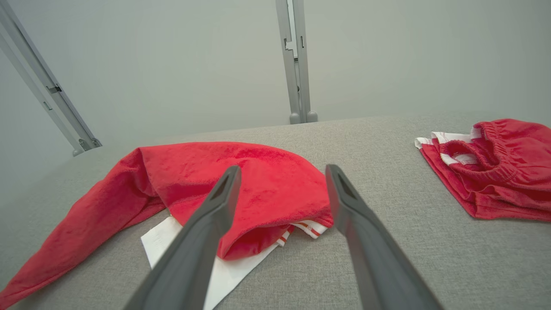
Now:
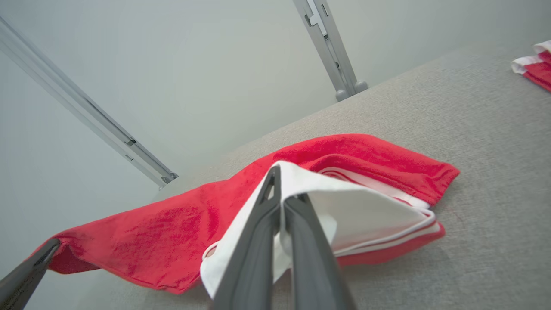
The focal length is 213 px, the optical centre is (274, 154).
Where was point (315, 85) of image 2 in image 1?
[274, 101]
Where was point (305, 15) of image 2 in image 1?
[285, 39]
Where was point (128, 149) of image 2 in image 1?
[48, 96]
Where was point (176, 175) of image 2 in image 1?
[99, 144]
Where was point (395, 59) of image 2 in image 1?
[343, 104]
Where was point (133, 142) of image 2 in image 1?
[58, 90]
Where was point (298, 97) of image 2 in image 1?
[256, 106]
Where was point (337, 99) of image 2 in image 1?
[290, 120]
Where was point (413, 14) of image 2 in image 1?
[366, 74]
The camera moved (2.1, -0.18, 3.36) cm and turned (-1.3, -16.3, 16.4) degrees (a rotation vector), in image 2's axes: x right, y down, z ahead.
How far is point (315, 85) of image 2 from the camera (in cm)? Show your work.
Same point in image 1: (274, 101)
Lens distortion: small
Without the rotation = (274, 101) rotated by (1.3, 16.3, -16.4) degrees = (319, 88)
Shift in x = 319 - 315 = 4 px, too small to triangulate
Depth: about 75.8 cm
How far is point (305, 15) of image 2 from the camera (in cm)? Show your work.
Same point in image 1: (285, 39)
Lens distortion: small
Without the rotation = (285, 39) rotated by (1.3, 16.3, -16.4) degrees = (312, 21)
Shift in x = 312 - 305 = 7 px, too small to triangulate
Depth: about 63.3 cm
